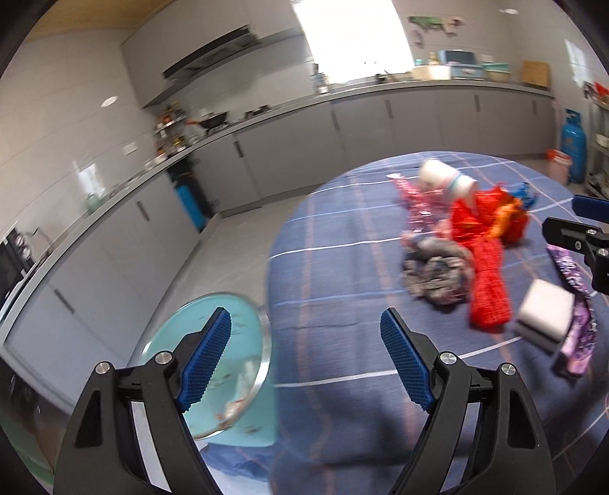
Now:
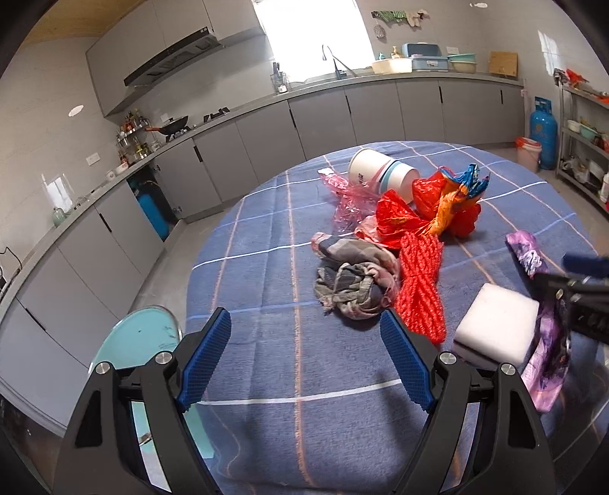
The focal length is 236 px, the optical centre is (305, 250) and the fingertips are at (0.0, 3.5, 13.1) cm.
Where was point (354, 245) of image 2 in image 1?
[442, 243]
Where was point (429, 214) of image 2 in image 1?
[489, 221]
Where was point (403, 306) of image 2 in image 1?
[479, 293]
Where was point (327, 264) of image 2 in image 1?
[415, 258]
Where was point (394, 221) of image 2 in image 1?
[464, 225]
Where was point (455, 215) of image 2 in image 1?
[512, 223]
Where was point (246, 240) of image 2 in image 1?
[326, 234]
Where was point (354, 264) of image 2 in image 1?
[444, 258]
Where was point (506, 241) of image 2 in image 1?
[546, 248]
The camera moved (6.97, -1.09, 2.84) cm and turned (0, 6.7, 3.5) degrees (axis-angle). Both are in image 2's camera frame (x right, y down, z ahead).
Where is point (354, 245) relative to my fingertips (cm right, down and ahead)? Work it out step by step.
Match in image 1: (442, 243)
Lens distortion: too large to triangulate
Estimated depth: about 19.6 cm
Right of the camera = (x - centre x) * depth / focal length = (354 - 305) * 19.6 / 236 = 4.1 cm
Down from the camera = (y - centre y) * depth / focal length = (245 - 250) * 19.6 / 236 = -0.4 cm
From the fingertips = (right, down, depth) - fingertips = (4.1, -0.4, 19.6) - (0.0, 3.5, 13.1) = (4.1, -3.9, 6.5) cm
Between the fingers? no
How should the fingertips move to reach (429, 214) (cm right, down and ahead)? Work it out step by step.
Match in image 1: (489, 221)
Lens distortion: too large to triangulate
Estimated depth: about 22.9 cm
Right of the camera: about 13.5 cm
Down from the camera: about -3.9 cm
From the fingertips = (right, down, depth) - fingertips = (13.5, -3.9, 22.9) - (0.0, 3.5, 13.1) = (13.5, -7.4, 9.8) cm
Between the fingers? no
